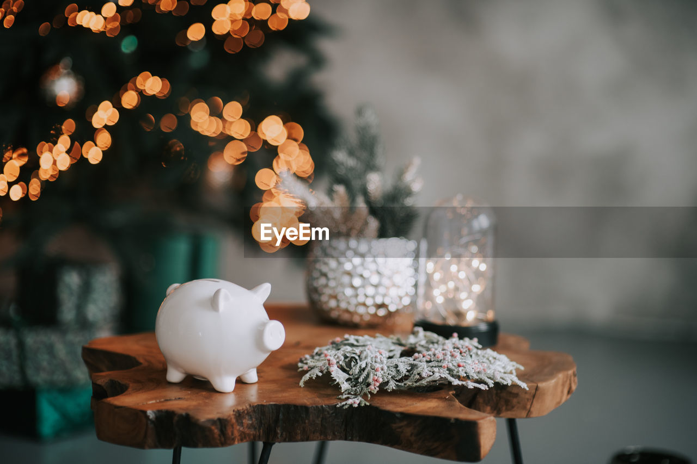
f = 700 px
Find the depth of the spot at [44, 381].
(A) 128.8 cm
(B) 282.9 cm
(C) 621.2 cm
A
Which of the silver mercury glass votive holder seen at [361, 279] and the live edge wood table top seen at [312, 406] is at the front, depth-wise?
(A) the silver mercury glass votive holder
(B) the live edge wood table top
B
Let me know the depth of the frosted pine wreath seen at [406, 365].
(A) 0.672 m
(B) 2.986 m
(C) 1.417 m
A
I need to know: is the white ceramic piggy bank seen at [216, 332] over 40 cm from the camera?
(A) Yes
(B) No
A
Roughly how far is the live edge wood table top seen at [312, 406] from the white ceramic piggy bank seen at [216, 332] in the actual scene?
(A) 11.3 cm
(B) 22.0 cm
A
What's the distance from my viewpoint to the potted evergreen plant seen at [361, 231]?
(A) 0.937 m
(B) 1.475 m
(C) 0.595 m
A
